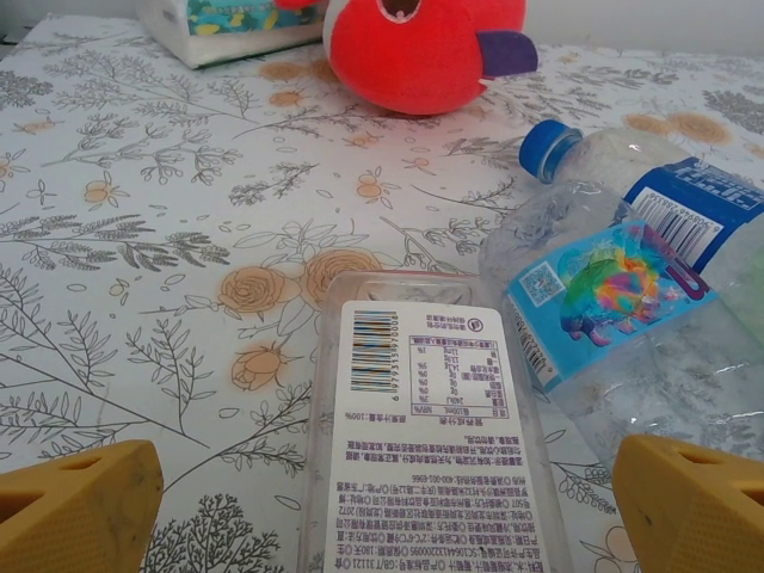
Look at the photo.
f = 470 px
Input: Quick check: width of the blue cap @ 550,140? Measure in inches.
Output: 1.2
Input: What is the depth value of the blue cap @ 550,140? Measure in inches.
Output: 9.5
